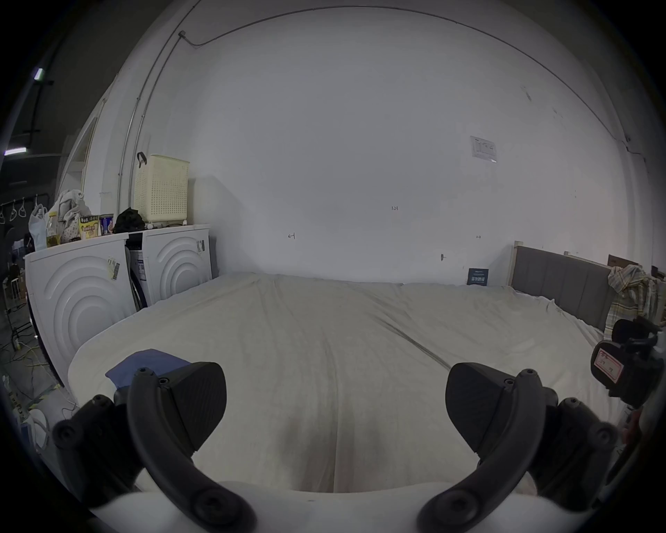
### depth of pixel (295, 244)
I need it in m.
Around 1.255 meters.

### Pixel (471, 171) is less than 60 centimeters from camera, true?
no

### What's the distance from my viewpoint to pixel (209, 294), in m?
It's roughly 0.819 meters from the lens.

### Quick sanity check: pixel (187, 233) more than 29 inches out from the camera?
yes

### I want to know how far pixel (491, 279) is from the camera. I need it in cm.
112.6 centimeters, roughly.

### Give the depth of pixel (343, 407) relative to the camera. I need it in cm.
I'd estimate 32.0 centimeters.

